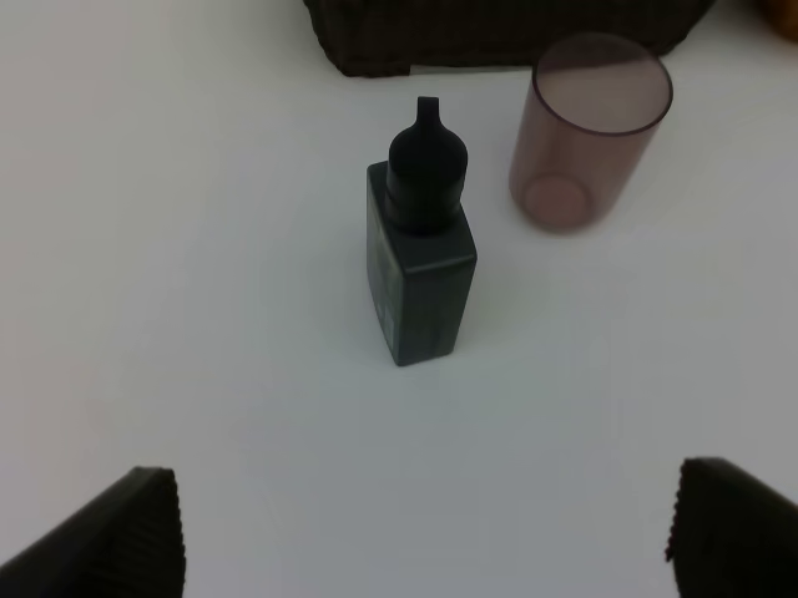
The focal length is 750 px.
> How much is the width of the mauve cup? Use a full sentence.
Measured across, the mauve cup comes to 2.6 inches.
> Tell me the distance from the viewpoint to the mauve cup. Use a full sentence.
In camera coordinates, the mauve cup has a depth of 15.2 inches.
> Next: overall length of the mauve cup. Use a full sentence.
The physical length of the mauve cup comes to roughly 4.2 inches.
